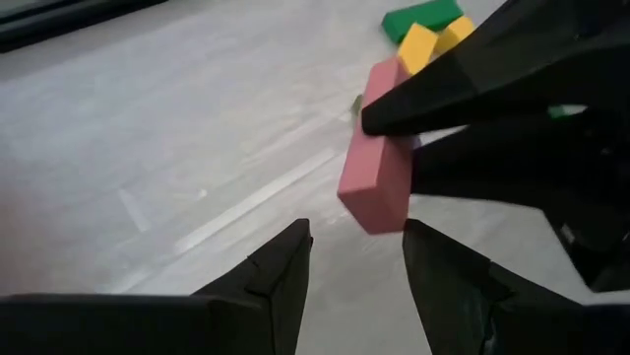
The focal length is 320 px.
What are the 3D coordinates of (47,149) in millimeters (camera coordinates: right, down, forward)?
(-212, -24, 247)

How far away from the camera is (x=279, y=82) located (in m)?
0.304

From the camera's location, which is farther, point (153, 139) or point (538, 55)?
point (153, 139)

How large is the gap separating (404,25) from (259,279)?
343mm

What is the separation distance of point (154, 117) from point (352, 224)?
0.193m

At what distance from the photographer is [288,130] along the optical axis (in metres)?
0.291

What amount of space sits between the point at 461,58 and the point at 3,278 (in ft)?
0.994

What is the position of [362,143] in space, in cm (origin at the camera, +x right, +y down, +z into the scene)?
(1.5, -1.2, 10.6)

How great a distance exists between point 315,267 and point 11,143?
25.5cm

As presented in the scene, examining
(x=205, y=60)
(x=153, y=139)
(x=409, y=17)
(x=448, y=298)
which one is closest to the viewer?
(x=448, y=298)

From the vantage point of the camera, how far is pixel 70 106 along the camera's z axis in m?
0.260

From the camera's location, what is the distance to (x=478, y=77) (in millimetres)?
88

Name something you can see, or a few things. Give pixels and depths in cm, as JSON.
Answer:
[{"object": "pink-red bar block", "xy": [376, 182], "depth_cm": 9.3}]

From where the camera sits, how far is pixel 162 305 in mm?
36

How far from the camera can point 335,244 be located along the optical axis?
267mm

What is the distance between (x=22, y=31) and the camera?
0.262 meters

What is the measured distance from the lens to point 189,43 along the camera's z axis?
0.299 m

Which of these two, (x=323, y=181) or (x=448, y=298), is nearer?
(x=448, y=298)
